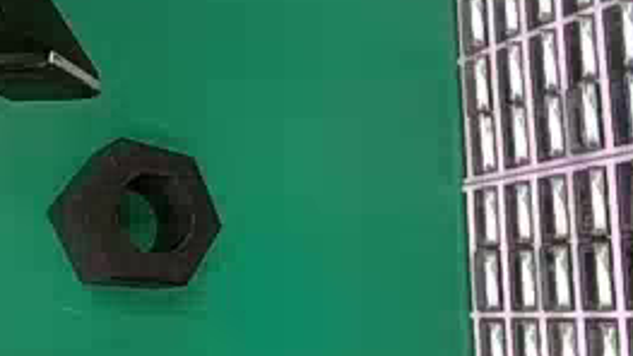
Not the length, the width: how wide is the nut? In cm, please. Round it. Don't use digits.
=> ten centimetres
